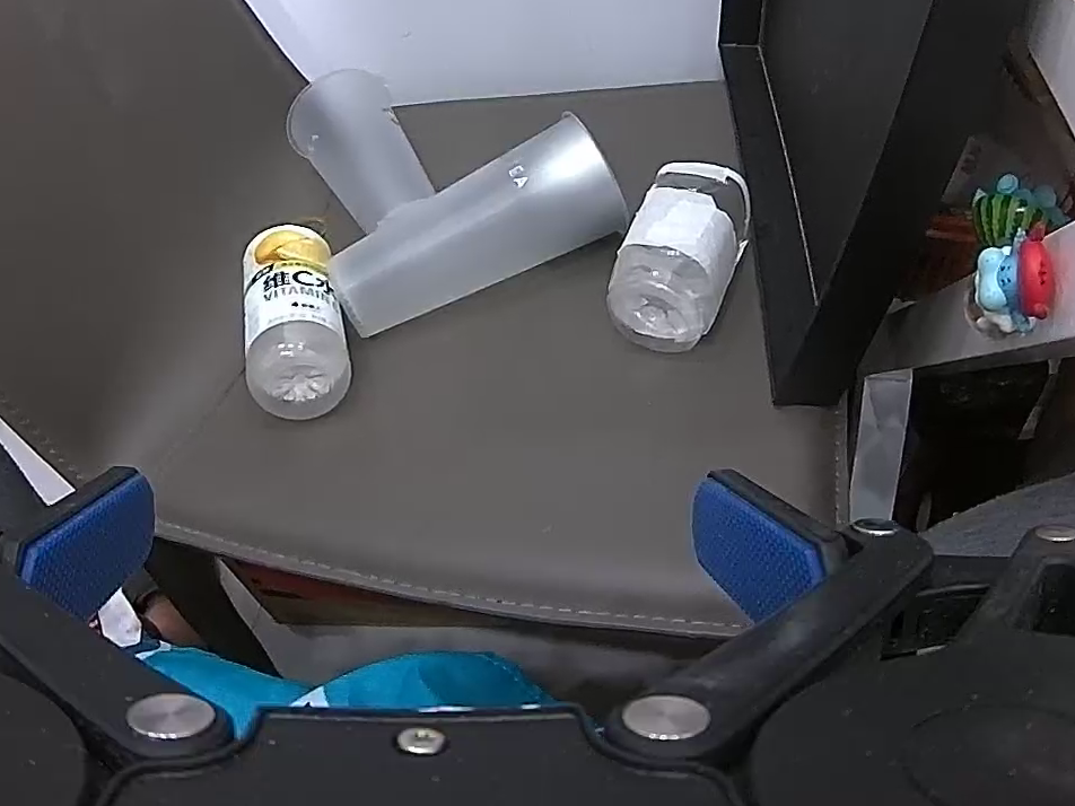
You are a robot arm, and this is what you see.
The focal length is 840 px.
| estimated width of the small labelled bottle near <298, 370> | 2.2 in. |
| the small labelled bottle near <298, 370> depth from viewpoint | 18.7 in. |
